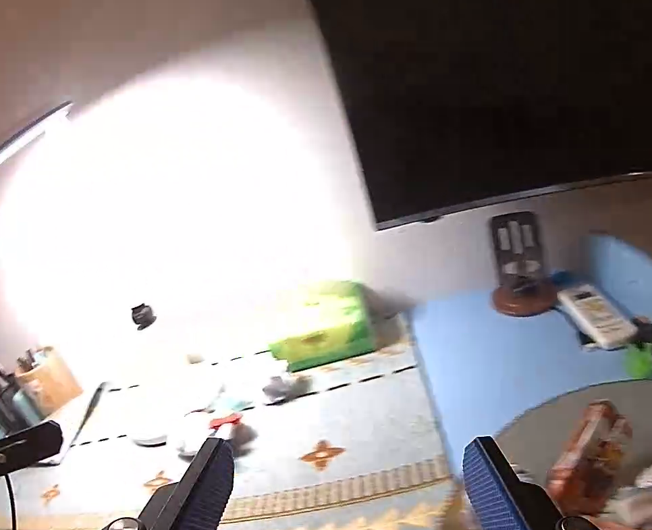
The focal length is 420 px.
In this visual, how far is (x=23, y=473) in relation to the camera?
48.4 cm

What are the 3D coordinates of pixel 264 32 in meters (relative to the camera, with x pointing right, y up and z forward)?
(-0.078, 0.291, 0.457)

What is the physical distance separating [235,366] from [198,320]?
0.296 ft

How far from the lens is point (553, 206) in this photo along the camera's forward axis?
517 millimetres

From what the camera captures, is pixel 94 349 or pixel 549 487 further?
pixel 94 349

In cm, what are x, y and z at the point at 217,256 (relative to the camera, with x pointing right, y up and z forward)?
(-15.0, 1.4, 56.9)

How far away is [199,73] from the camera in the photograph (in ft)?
1.562

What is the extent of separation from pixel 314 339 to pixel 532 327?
0.272 metres

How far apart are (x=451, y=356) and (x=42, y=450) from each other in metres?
0.422

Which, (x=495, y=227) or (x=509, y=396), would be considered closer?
(x=509, y=396)

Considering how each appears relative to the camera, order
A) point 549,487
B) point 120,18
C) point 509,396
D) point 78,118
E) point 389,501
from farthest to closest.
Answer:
point 78,118 > point 120,18 > point 509,396 > point 389,501 > point 549,487

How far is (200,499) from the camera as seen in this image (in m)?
0.079

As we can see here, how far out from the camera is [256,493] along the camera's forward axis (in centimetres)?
35.4

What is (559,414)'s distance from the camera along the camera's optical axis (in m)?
0.252

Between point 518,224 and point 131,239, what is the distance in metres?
0.527

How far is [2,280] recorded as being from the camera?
57.5cm

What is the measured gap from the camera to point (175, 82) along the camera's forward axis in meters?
0.479

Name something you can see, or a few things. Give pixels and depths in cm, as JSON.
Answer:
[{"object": "dark TV", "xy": [576, 46], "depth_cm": 36.2}, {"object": "white remote", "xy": [594, 317], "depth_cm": 41.6}, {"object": "blue mat", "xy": [510, 370], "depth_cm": 40.8}]
